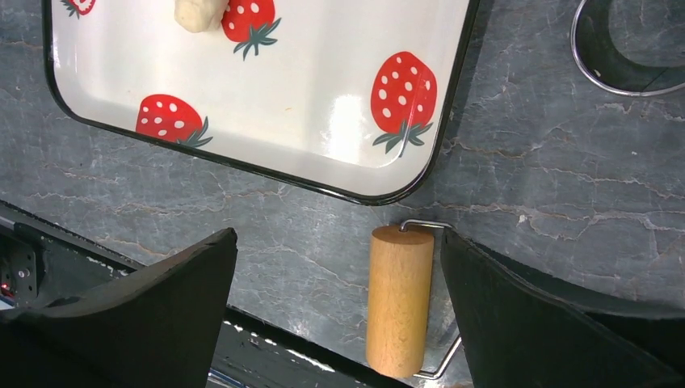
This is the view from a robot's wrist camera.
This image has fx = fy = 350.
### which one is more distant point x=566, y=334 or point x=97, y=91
It would be point x=97, y=91.

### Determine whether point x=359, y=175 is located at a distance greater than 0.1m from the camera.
yes

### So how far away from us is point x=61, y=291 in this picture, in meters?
Depth: 0.395m.

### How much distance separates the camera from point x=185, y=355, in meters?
Depth: 0.101m.

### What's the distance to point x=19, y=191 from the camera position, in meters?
Roughly 0.391m from the viewpoint.

